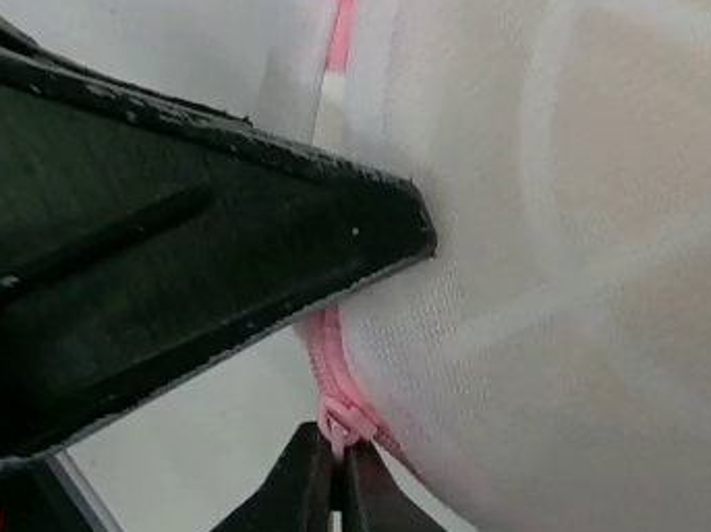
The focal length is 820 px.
- I want to know how far the spot at column 378, row 13 is from the camera.
- Roughly 13.3 cm
- Say the depth of the spot at column 278, row 355.
- Roughly 30.2 cm
- The spot at column 307, row 404 or the spot at column 430, row 52: which one is nearer the camera?
- The spot at column 430, row 52
- If I'm looking through this camera, how far away is the spot at column 542, row 448?
- Roughly 13.9 cm
- Roughly how far is the spot at column 307, row 404 from the spot at column 542, row 448 in the actual scene?
- Roughly 16.3 cm
- What's the range from the camera to the spot at column 336, row 48?
- Roughly 13.6 cm
